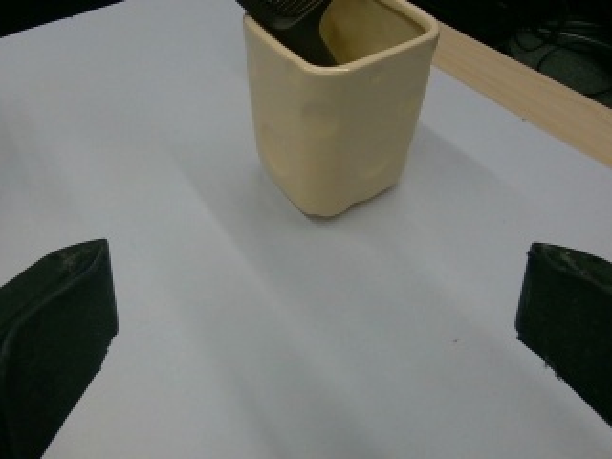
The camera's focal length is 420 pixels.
does pixel <171, 117> sit closer to the lens than pixel <132, 25> does
Answer:
Yes
does pixel <341, 161> sit closer to the lens than pixel <347, 425> does
Answer:
No
does pixel <496, 312> sit closer to the lens than pixel <565, 67> does
Answer:
Yes
does pixel <35, 301> sit closer to the lens than the cup at <335, 115> does
Answer:
Yes
From this vantage point, how far off is the comb at <291, 21>? I need it in millimetres. Tell me briefly.
Answer:
Roughly 215 mm.
Estimate the true distance between the comb at <291, 21> and the cup at <335, 115>. I need it in millimetres. Tell me briefly.
Answer:
About 59 mm, straight-line.
Checking: how far is pixel <171, 117> from pixel <341, 161>? I need it in millimetres. Tell me briefly.
Answer:
About 180 mm.
